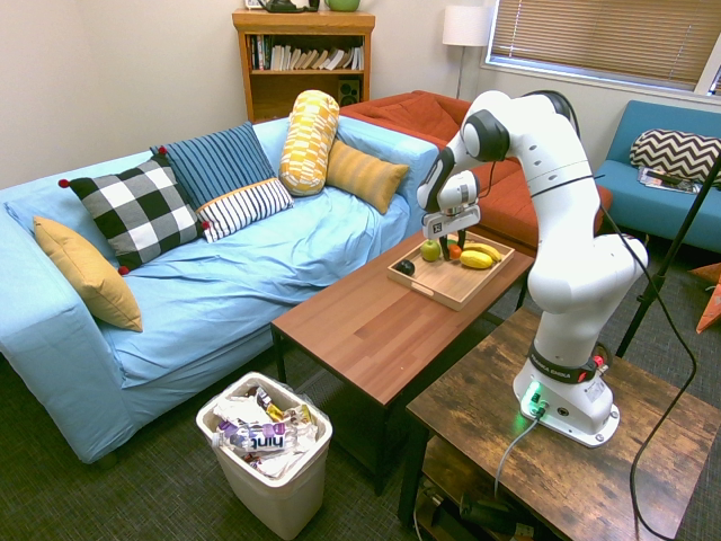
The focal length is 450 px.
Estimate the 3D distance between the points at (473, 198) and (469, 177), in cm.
6.3
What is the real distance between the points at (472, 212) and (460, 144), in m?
0.400
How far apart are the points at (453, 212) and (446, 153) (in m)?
0.305
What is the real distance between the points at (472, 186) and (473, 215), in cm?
20.8
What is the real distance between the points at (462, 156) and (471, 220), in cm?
40.3
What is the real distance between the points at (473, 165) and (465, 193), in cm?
16.8
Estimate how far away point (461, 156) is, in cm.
107.9
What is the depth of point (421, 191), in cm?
125.9
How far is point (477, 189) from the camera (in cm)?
125.6
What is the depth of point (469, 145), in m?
1.050
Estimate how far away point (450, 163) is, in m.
1.100
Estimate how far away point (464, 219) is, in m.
1.435
